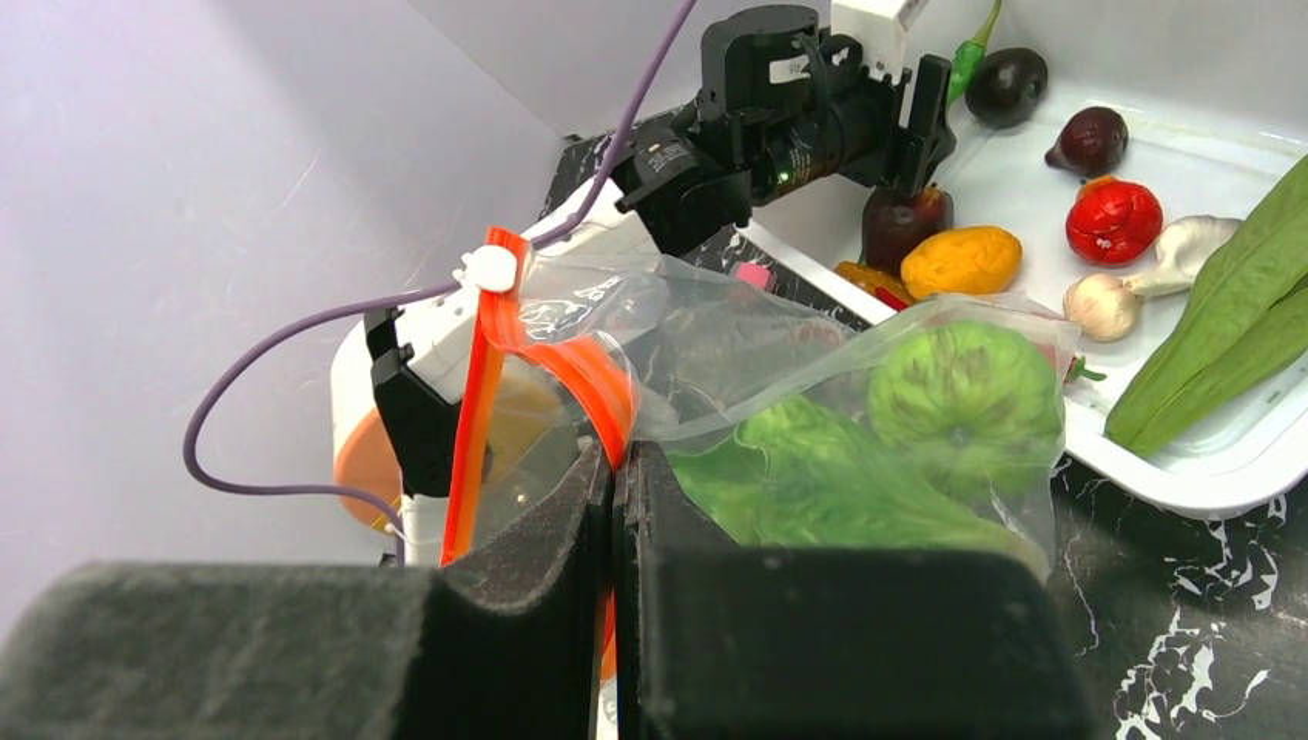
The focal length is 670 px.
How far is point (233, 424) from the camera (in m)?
0.808
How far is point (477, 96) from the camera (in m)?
1.046
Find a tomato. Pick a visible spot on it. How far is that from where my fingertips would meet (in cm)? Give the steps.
Where the fingertips would meet: pixel (617, 454), depth: about 14.9 cm
Tomato: pixel (1114, 216), depth: about 46.8 cm
Forward = object depth - fingertip depth = 46.8 - 14.9 = 31.9 cm
Right of the fingertips: about 33.3 cm
Down from the fingertips: about -13.1 cm
Total distance = sqrt(forward^2 + right^2 + down^2) = sqrt(31.9^2 + 33.3^2 + (-13.1)^2) = 47.9 cm
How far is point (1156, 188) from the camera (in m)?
0.499
